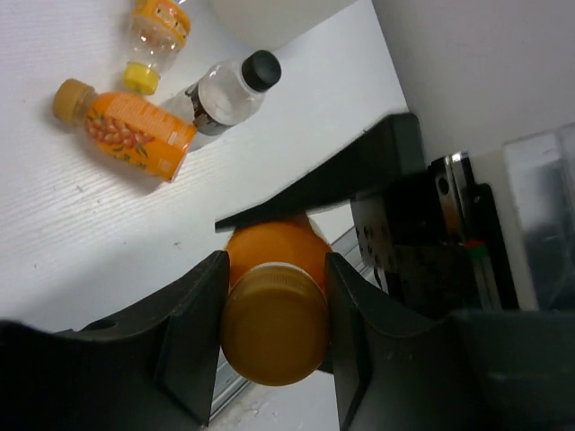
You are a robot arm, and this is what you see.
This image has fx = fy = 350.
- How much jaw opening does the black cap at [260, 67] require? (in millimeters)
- 33 millimetres
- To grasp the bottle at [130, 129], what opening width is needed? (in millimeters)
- 59 millimetres
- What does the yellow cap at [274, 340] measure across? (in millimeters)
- 35 millimetres
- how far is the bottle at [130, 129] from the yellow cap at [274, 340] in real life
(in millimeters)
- 261 millimetres
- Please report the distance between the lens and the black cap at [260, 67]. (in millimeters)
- 287 millimetres
